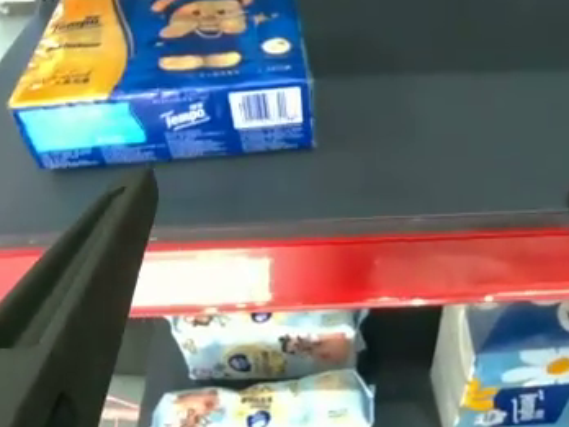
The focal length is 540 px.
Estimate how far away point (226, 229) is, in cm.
26.8
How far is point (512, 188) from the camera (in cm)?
28.9
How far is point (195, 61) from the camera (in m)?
0.292
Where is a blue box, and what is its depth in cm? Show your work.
Location: (165, 79)
Endpoints: (20, 80), (305, 58)
Size in pixels = √((305 − 20)² + (80 − 58)²) = 286 px
Real size ≈ 15.7 cm
Distance = focal length × real size / size in pixels = 540 × 15.7 / 286 = 29.6 cm
